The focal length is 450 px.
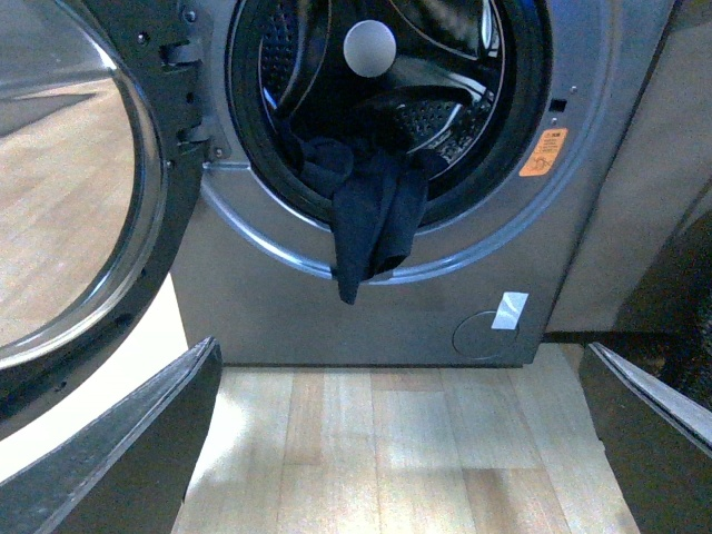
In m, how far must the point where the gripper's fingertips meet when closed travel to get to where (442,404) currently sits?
0.716

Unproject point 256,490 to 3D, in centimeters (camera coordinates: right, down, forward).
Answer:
(-14.5, 31.6, 64.4)

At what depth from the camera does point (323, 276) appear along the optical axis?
0.661 metres

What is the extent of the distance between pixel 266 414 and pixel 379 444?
0.633 feet

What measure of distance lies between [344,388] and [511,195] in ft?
1.402

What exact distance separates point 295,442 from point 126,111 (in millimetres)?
527

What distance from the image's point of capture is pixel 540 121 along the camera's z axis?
0.549 m

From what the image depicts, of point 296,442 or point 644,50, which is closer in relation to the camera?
point 644,50

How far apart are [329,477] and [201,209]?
0.431 metres

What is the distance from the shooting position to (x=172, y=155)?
0.452 metres

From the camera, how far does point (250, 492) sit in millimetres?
641

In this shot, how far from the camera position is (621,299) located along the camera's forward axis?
2.367 feet

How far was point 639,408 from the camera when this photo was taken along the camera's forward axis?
3.22 inches

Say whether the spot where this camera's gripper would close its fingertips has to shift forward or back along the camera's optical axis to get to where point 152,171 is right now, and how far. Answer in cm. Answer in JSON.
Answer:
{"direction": "forward", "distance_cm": 34.4}

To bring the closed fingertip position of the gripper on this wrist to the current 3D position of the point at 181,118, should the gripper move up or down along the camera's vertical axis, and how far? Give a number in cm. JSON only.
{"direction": "up", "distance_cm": 17.7}

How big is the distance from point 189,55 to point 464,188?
39.9 cm

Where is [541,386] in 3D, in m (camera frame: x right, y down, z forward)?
(0.340, 0.208, 0.810)

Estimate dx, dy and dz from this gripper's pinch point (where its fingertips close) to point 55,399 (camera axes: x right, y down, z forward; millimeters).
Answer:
(-284, 97, 298)

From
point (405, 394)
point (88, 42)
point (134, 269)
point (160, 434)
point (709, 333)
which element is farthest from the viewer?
point (405, 394)

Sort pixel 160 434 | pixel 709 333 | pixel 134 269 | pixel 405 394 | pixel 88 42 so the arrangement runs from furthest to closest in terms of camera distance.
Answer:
1. pixel 405 394
2. pixel 709 333
3. pixel 134 269
4. pixel 88 42
5. pixel 160 434

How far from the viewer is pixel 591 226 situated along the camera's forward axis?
64.2 centimetres

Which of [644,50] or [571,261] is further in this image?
[571,261]

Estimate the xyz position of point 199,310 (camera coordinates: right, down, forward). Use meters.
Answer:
(-0.236, 0.057, 0.671)

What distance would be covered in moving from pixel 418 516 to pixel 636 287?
0.490 metres

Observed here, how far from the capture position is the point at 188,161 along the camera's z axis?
485 mm

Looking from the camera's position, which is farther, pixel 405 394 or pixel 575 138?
pixel 405 394

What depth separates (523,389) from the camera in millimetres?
802
